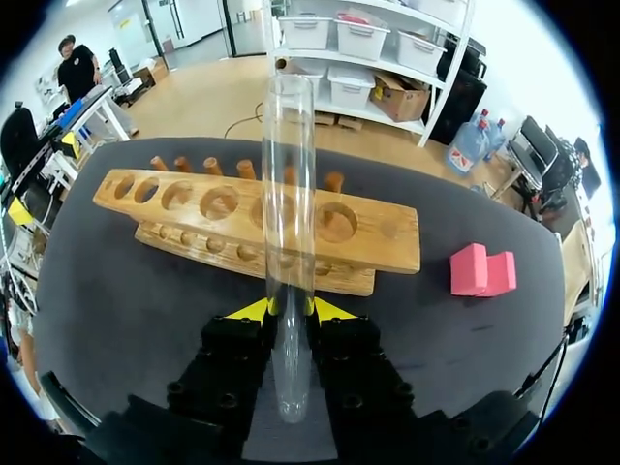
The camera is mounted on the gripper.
**Is pixel (352, 239) more in the foreground than pixel (247, 338)? Reply YES or NO.**
NO

**How far from the camera would you say pixel (444, 83) is? Measure in mm.**
The distance from the camera to pixel (444, 83) is 779 mm.

**From this vantage point, how far off is pixel (318, 294)? Measure in mm.**
Seen from the camera, pixel (318, 294) lies at a depth of 160 mm.

**For this image, determine the depth of pixel (469, 251). Measure in mm.**
From the lens, pixel (469, 251) is about 138 mm away.

**Less than 300 mm from the camera: is that where pixel (422, 178) is? Reply YES or NO.**
YES

**How far does the camera sit from pixel (171, 157)? Measure in mm.**
Along the camera's viewing axis, pixel (171, 157) is 236 mm out.

**In the actual world, pixel (422, 178) is how far from pixel (171, 157)? Measure in mm.**
Measured point to point, pixel (422, 178) and pixel (171, 157) are 332 mm apart.

